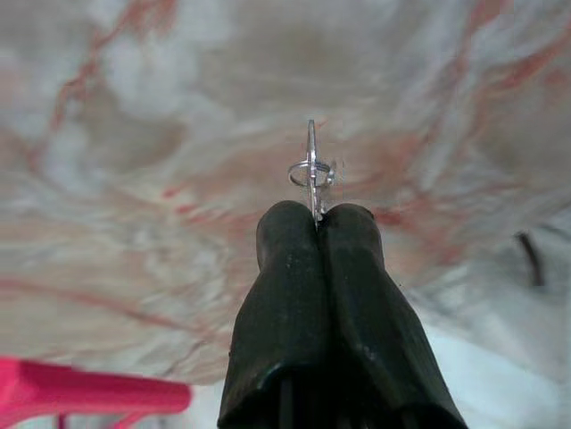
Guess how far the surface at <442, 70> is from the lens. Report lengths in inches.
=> It's about 10.6 inches away.
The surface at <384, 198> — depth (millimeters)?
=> I'd say 375 millimeters.
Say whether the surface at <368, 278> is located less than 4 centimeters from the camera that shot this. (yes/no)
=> No.
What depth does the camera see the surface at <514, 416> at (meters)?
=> Its depth is about 0.752 meters.
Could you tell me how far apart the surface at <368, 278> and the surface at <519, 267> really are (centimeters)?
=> Looks like 91.6 centimeters.
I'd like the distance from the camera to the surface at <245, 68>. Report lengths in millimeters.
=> 218 millimeters from the camera.
